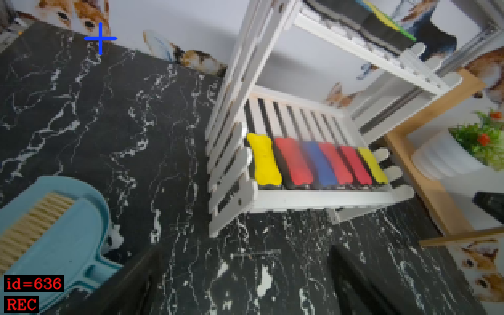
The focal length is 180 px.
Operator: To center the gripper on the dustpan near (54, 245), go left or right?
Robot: left
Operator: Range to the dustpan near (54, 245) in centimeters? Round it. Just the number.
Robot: 20
